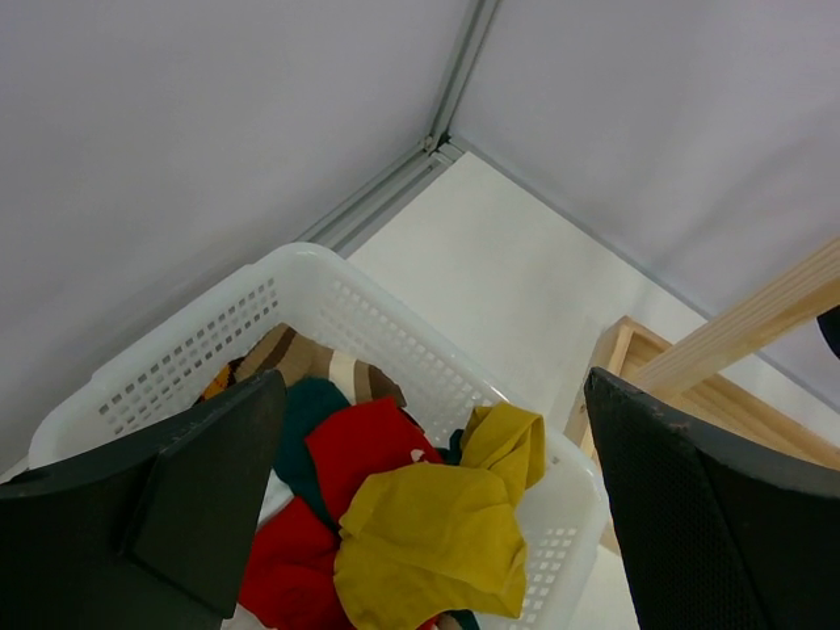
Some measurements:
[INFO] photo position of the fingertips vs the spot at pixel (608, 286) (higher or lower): lower
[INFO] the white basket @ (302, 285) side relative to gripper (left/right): left
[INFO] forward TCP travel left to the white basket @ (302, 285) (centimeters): 23
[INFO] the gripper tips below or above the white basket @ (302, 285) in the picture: below
